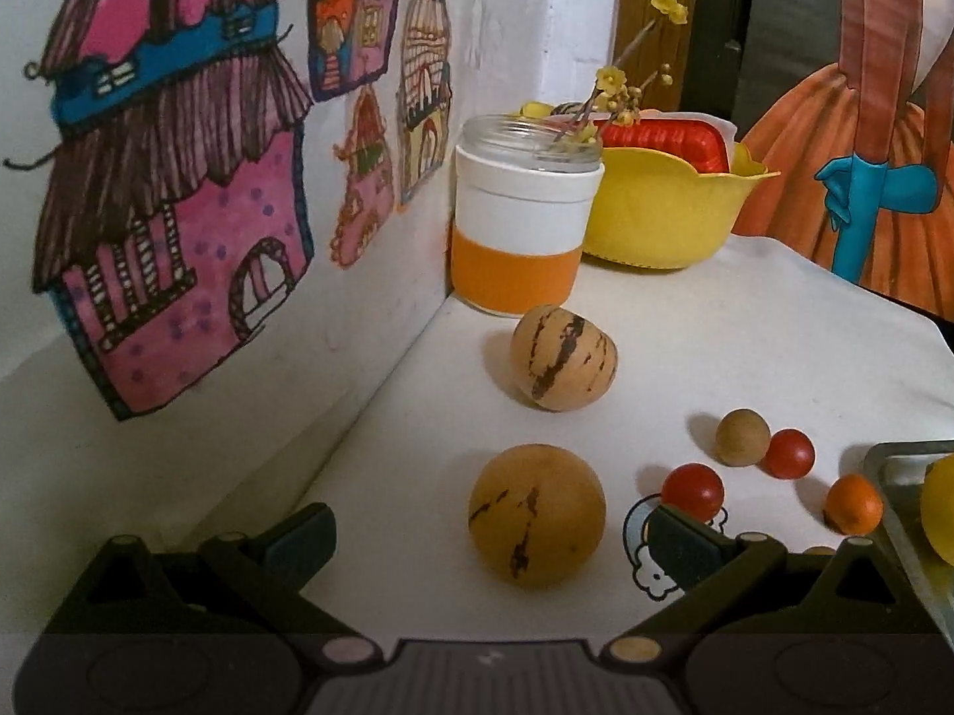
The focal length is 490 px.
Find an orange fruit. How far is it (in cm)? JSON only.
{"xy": [851, 504], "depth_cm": 16.6}
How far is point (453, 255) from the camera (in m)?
0.280
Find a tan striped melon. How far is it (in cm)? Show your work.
Pixel: (562, 358)
Endpoints: (512, 335), (608, 387)
Size in pixels = sqrt((608 - 512)**2 + (387 - 335)**2) = 109 px
Actual size ~ 4.8 cm
Depth = focal length * actual size / size in pixels = 490 * 4.8 / 109 = 21.6 cm
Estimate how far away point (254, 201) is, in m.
0.102
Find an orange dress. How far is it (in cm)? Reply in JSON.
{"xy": [826, 100], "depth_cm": 50.1}
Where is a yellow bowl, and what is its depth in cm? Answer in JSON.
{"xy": [657, 212], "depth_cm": 29.6}
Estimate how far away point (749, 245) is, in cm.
44.2
